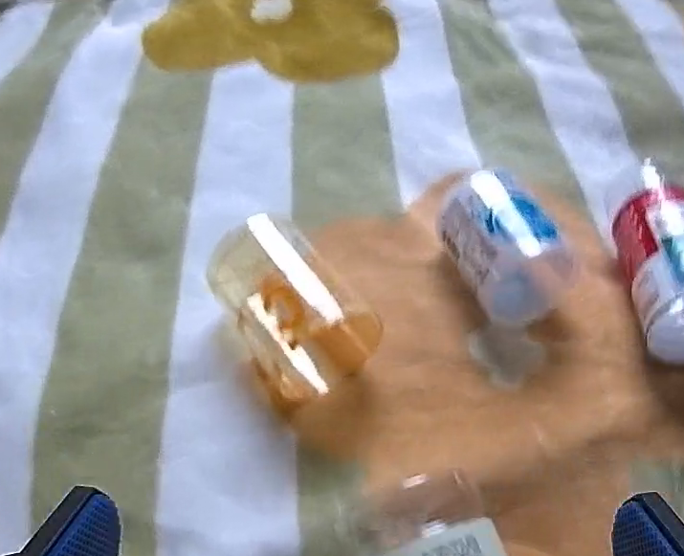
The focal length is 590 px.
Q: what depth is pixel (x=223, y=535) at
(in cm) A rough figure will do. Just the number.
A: 24
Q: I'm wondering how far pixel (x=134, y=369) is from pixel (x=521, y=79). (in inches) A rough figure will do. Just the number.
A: 16
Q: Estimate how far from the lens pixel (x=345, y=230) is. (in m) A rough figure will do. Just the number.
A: 0.37
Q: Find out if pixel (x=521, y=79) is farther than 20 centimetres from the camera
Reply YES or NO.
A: YES
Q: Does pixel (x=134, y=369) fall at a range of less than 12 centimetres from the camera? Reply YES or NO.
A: NO
